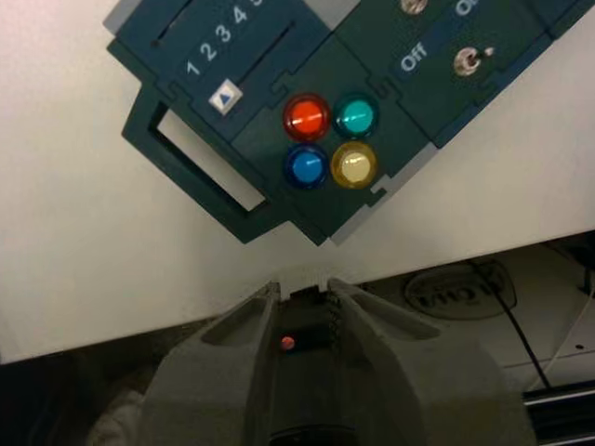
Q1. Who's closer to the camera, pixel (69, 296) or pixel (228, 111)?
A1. pixel (228, 111)

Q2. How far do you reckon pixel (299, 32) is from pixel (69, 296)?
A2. about 0.336 metres

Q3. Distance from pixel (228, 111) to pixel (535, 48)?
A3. about 0.209 metres

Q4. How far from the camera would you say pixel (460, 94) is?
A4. about 0.279 metres

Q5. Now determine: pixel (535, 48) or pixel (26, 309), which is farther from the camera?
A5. pixel (26, 309)

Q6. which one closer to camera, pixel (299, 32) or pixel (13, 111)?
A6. pixel (299, 32)

